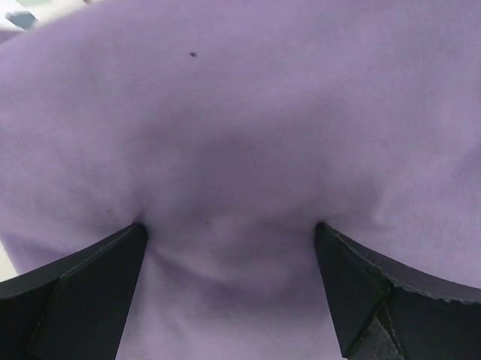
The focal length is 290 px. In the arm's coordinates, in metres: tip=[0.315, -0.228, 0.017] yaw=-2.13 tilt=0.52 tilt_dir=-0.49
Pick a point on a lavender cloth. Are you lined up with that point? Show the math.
Lavender cloth: at (313, 110)
Where the gripper would land: (229, 230)
Offset right in the image ≈ 0.037 m
Offset up in the image ≈ 0.059 m
Image right, in the arm's axes = (cos(yaw), sin(yaw)) = (cos(-2.13), sin(-2.13)) = (-0.531, -0.848)
Image up, in the arm's axes = (-sin(yaw), cos(yaw)) = (0.848, -0.531)
Move = offset right * image right + offset up * image up = 0.037 * (-0.531, -0.848) + 0.059 * (0.848, -0.531) = (0.030, -0.063) m
Goal = tip + move = (0.315, -0.228) + (0.030, -0.063) = (0.345, -0.291) m
Distance to move = sqrt(0.030^2 + (-0.063)^2) = 0.070 m
Lined up (within 0.02 m)? 0.070 >= 0.02, so no
